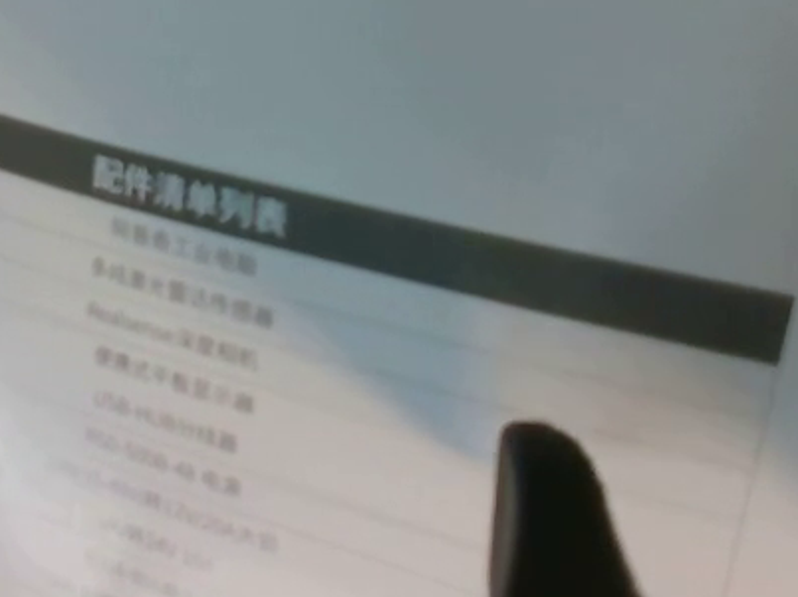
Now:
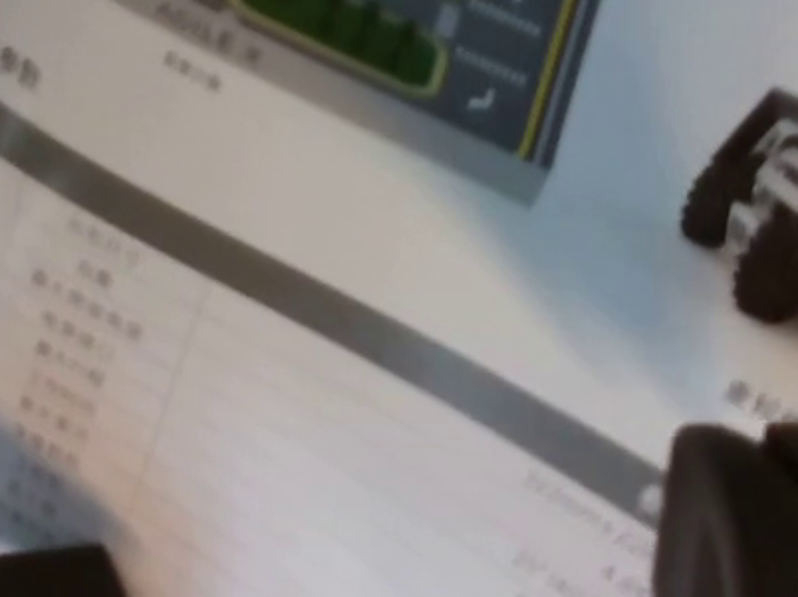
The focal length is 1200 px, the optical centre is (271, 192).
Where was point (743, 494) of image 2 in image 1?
on the gripper
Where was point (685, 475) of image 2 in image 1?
on the gripper
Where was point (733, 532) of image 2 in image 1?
on the gripper
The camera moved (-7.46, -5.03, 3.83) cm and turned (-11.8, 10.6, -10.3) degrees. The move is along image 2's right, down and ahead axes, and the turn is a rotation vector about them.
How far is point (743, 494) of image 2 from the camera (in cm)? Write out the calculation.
In image 1: it moves with the camera, so can't triangulate
Estimated depth ≈ 9.9 cm
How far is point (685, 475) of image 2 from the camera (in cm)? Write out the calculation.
In image 1: it moves with the camera, so can't triangulate
Estimated depth ≈ 11.1 cm
